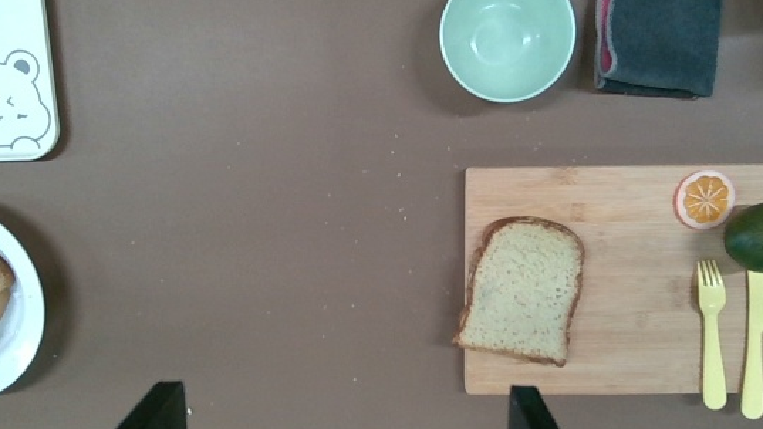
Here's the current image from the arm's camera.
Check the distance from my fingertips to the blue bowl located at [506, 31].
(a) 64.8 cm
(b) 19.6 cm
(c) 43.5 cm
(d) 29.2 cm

(c) 43.5 cm

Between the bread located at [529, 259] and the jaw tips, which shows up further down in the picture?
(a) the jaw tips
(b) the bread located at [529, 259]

(a) the jaw tips

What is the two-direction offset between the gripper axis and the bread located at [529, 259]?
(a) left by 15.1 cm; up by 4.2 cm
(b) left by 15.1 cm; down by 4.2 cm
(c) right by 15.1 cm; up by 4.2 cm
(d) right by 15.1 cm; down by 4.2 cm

(d) right by 15.1 cm; down by 4.2 cm

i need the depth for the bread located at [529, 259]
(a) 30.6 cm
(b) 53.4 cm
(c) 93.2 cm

(b) 53.4 cm

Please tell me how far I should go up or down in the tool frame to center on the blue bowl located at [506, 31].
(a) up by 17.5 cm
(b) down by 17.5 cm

(a) up by 17.5 cm

